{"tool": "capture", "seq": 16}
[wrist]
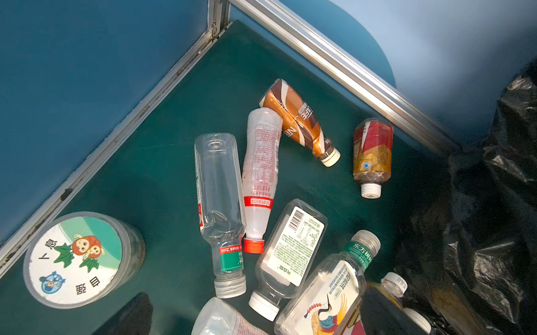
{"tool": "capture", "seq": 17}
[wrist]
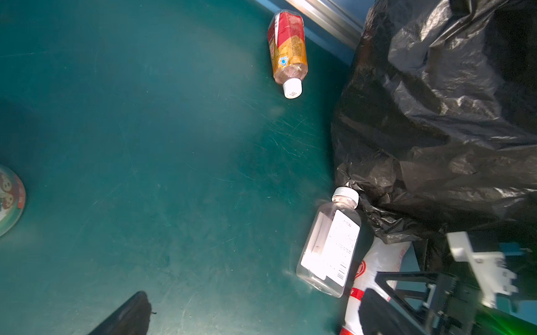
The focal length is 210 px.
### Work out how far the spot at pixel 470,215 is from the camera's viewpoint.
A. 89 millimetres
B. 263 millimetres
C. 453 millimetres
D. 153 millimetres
B

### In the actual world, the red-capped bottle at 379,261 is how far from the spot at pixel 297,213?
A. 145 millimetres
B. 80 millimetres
A

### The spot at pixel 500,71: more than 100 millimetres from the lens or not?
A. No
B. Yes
B

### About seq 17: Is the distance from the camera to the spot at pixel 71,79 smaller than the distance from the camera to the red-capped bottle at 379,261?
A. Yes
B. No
A

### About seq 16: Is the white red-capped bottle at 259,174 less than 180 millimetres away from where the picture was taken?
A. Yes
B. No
B

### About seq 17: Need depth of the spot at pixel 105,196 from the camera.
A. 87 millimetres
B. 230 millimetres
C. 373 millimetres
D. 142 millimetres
B

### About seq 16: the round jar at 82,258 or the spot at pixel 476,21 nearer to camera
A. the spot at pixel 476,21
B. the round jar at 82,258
B

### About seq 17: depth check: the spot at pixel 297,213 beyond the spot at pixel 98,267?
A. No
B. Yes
B

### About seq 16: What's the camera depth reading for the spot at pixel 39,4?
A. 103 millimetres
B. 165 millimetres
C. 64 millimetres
B

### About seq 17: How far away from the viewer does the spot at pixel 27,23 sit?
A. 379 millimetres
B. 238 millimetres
B

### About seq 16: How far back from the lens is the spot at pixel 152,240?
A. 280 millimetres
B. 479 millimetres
A

